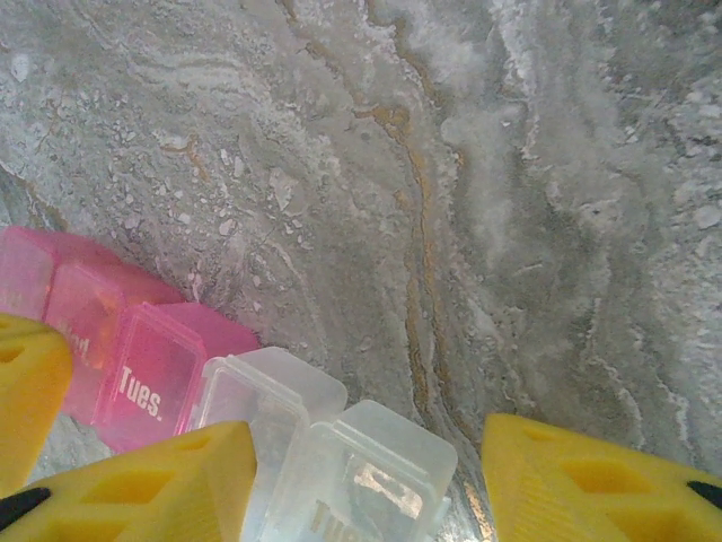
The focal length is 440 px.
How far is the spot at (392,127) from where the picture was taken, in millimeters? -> 104 mm
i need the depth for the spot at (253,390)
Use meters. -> 0.095 m
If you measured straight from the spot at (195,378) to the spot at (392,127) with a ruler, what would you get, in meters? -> 0.074 m
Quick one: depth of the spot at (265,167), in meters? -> 0.118 m
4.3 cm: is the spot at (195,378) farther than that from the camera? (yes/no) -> yes
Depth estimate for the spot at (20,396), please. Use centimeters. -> 9.5 cm
